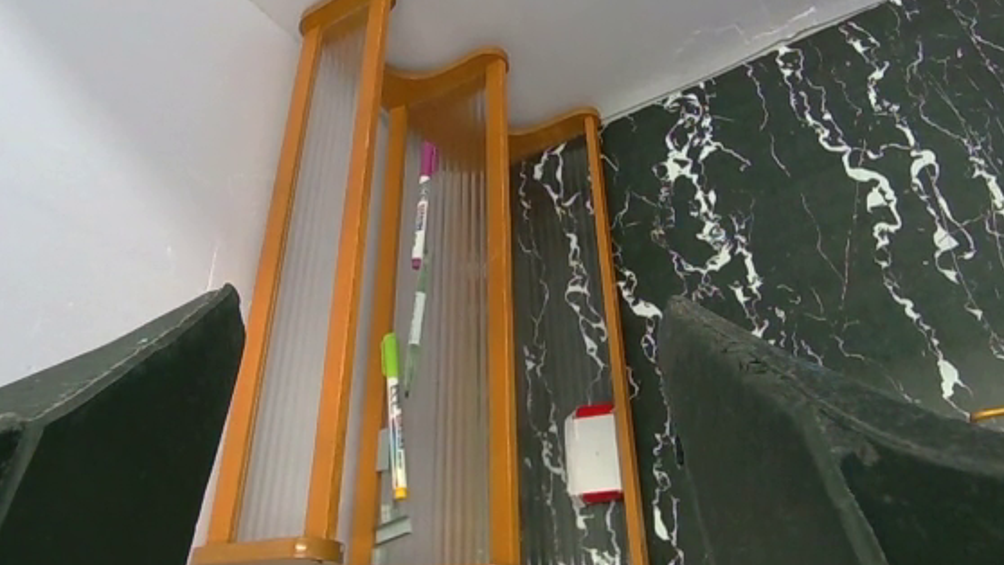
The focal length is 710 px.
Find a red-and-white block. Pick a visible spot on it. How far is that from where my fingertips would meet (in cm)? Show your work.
Where the fingertips would meet: pixel (445, 308), depth ≈ 14.9 cm
Red-and-white block: pixel (589, 429), depth ≈ 61.7 cm
Forward = object depth - fingertip depth = 61.7 - 14.9 = 46.8 cm
Right of the fingertips ≈ 12.0 cm
Down from the fingertips ≈ 16.5 cm
Distance = sqrt(forward^2 + right^2 + down^2) = sqrt(46.8^2 + 12.0^2 + 16.5^2) = 51.1 cm
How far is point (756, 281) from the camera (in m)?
0.615
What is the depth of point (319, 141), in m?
0.607
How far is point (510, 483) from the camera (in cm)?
48.4
